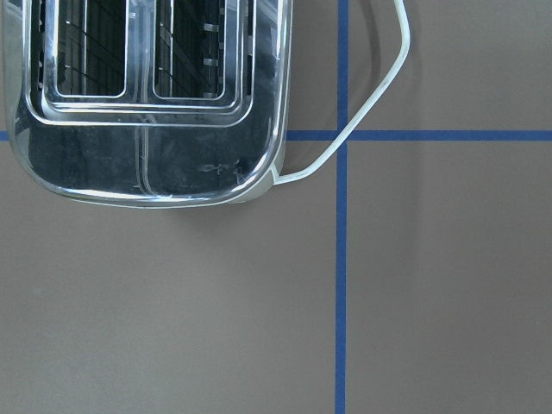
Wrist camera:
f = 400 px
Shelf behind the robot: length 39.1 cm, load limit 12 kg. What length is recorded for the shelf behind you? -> 39.1 cm
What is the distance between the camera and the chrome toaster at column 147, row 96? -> ~8.3 inches
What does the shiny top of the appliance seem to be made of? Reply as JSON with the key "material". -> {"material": "polished metal"}
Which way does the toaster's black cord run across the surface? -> The cord is white, not black, and it runs up from the toaster toward the top edge of your view.
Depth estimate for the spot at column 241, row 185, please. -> ~8.4 inches
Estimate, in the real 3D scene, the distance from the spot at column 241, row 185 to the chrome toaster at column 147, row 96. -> ~2.7 inches
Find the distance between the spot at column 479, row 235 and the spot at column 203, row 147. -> ~11.8 inches
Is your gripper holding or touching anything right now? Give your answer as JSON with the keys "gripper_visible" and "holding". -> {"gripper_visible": false, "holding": null}
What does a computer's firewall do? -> Filters network traffic to block unwanted connections
